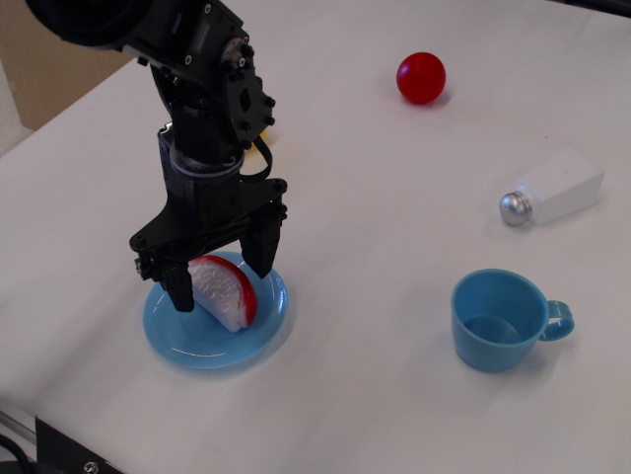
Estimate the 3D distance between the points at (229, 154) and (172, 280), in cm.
8.7
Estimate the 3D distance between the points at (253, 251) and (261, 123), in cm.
10.7
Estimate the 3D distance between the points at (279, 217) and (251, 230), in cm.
2.0
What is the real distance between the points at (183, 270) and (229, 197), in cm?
5.2
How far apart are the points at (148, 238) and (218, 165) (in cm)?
6.4
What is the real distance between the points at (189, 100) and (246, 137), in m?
0.034
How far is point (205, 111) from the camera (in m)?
0.294
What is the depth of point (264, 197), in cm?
37.0
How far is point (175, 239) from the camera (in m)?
0.341
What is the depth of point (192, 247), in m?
0.361
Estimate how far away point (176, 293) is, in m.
0.363
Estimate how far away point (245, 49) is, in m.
0.277
